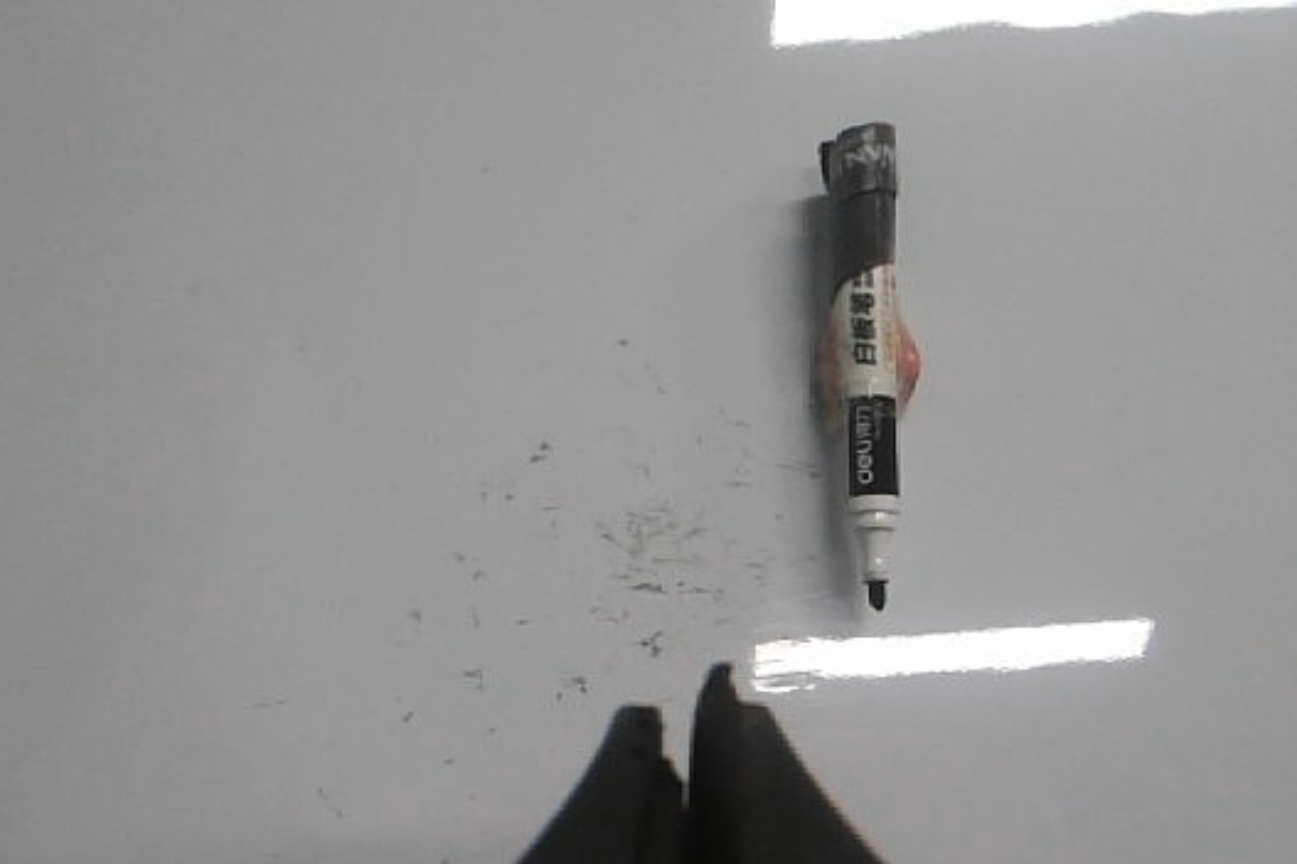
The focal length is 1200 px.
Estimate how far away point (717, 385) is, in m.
0.357
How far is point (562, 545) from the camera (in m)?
0.348
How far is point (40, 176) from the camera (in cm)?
36.1
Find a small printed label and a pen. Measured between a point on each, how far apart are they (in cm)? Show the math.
Small printed label: at (874, 434), depth: about 32.9 cm
Pen: at (869, 363), depth: about 33.2 cm
Offset in the image plane: about 2.0 cm
Depth offset = 33.2 - 32.9 = 0.3 cm
Straight-line distance = sqrt(offset in the image plane^2 + depth offset^2) = sqrt(2.0^2 + 0.3^2) = 2.0 cm
